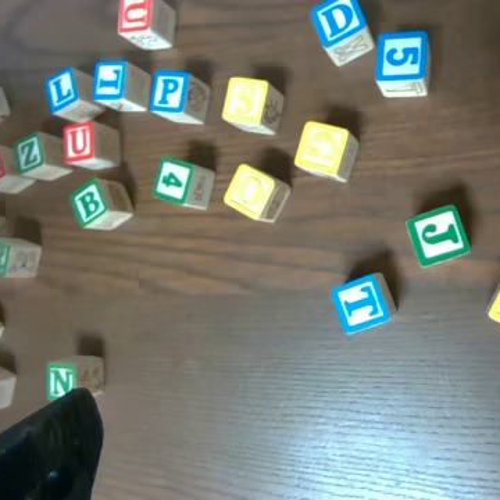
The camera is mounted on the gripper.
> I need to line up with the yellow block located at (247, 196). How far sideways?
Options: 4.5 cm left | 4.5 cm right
4.5 cm left
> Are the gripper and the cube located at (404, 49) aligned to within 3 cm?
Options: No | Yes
No
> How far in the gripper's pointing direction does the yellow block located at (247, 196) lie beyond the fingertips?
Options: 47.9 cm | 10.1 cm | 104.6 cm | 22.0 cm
22.0 cm
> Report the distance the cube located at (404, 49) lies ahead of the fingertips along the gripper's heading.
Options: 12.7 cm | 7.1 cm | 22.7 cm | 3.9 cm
22.7 cm
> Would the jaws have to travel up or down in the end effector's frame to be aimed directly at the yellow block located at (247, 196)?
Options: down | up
down
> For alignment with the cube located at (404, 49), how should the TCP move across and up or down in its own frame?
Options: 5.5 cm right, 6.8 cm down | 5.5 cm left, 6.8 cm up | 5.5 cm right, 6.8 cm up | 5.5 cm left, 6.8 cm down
5.5 cm right, 6.8 cm up
